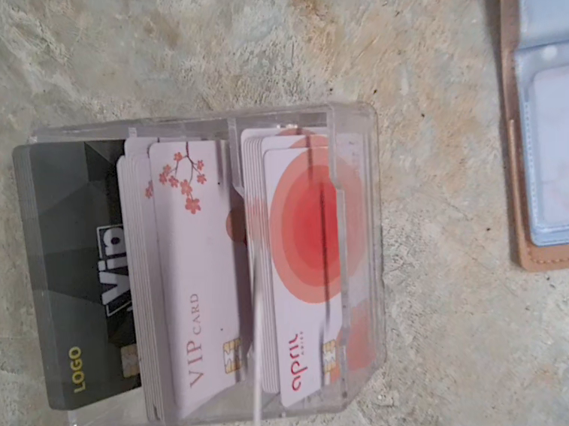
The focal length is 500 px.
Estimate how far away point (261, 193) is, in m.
0.170
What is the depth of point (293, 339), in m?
0.181
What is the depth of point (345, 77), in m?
0.204
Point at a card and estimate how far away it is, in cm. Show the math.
Location: (198, 233)
Edges: (190, 141), (216, 394)
Span in pixels = sqrt((216 - 190)**2 + (394 - 141)**2) = 254 px
Real span ~ 8.4 cm
Distance from the camera = focal length * real span / span in pixels = 500 * 8.4 / 254 = 16.5 cm
